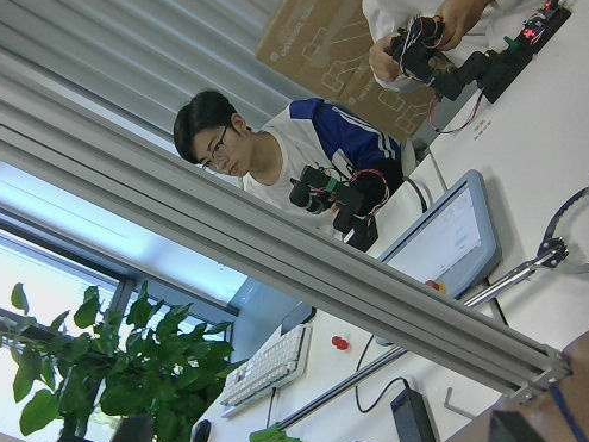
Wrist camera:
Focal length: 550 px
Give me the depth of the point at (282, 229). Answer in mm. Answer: Roughly 461 mm.
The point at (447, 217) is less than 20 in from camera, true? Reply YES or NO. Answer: NO
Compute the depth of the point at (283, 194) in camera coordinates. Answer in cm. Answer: Maybe 159.0 cm.
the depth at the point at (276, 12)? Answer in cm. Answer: 274.5 cm, roughly.
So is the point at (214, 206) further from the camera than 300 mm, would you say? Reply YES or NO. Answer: YES
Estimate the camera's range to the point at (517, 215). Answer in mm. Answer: I'd estimate 862 mm.
